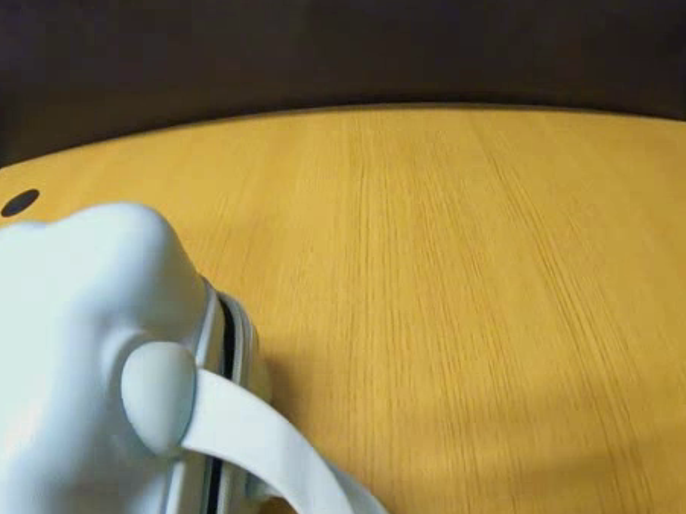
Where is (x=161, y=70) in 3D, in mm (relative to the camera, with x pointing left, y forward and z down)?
(208, 506, -256)

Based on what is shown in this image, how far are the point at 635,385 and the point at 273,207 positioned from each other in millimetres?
316

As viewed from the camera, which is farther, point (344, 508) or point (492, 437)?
point (492, 437)

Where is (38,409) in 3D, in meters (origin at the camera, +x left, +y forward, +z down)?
(0.085, 0.109, 0.043)

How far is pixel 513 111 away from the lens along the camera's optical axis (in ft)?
1.692

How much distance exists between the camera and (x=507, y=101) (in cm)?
54.0

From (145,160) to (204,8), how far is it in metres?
0.206

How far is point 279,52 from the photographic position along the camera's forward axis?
503mm

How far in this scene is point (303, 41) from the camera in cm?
49.4

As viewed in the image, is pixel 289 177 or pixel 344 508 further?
pixel 289 177

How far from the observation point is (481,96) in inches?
21.40

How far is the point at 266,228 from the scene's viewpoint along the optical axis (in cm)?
39.0

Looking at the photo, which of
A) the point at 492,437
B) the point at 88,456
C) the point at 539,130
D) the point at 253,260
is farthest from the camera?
the point at 539,130

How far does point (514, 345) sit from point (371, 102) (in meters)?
0.393

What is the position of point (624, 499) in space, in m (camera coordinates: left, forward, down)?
(-0.150, 0.195, 0.138)

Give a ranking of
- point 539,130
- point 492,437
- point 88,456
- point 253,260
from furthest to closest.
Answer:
point 539,130, point 253,260, point 492,437, point 88,456

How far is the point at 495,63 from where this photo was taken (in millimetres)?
509

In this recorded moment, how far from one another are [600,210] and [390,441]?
28.5 cm

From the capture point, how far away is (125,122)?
1.830ft

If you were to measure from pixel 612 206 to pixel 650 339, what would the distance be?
158 mm

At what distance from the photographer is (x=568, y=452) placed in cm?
22.3

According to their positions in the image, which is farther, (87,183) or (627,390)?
(87,183)

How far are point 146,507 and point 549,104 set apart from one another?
596 millimetres
